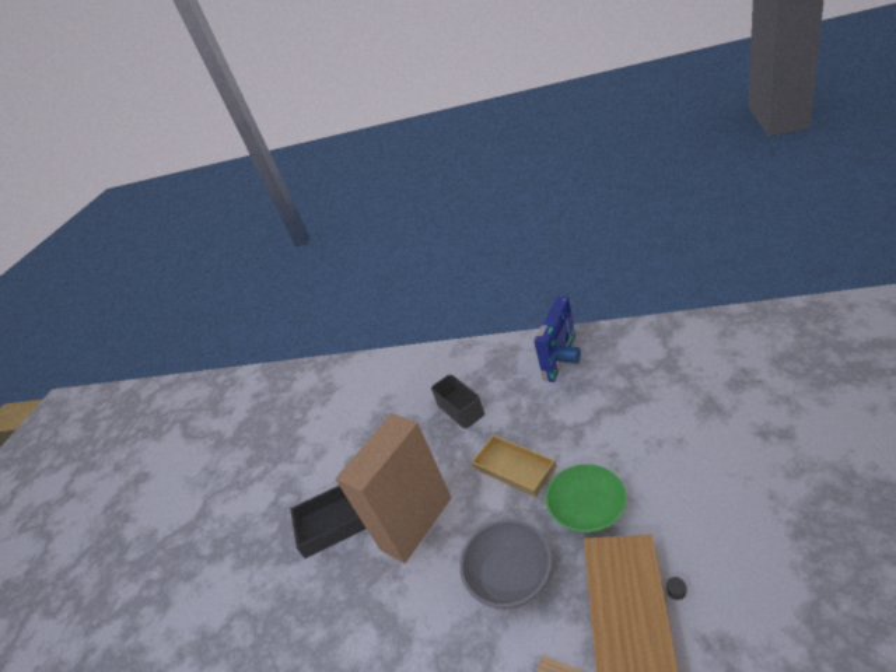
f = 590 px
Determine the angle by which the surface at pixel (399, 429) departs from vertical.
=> 89 deg
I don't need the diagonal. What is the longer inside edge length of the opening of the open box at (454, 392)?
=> 3.3 inches
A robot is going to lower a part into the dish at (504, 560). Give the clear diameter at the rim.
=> 4.3 inches
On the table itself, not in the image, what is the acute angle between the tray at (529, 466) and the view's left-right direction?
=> 38 deg
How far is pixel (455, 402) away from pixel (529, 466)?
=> 7.8 inches
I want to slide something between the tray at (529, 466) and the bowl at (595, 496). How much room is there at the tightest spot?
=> 0.7 inches
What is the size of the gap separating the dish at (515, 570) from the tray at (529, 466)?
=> 2.4 inches
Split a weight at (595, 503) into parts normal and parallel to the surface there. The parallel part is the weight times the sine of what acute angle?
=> 0 deg
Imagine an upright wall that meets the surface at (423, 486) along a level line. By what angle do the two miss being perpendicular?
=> 90 deg
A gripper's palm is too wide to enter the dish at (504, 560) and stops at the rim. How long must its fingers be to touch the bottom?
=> 1.2 inches
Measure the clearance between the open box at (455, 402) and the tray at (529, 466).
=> 2.2 inches
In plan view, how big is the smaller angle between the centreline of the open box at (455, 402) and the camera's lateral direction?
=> 55 deg
